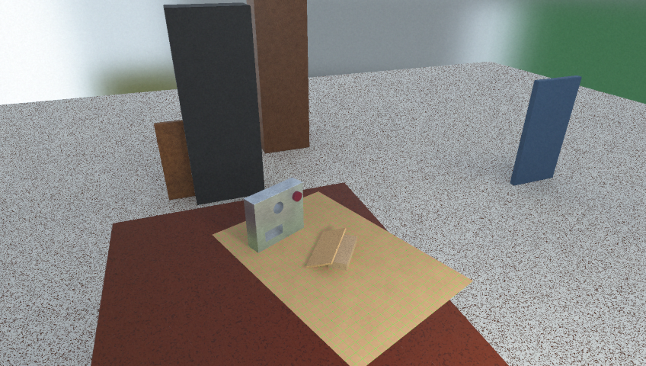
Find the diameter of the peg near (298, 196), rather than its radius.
3cm
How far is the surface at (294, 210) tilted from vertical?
0 deg
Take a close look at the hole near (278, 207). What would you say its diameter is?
4cm
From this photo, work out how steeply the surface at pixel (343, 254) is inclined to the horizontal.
0 deg
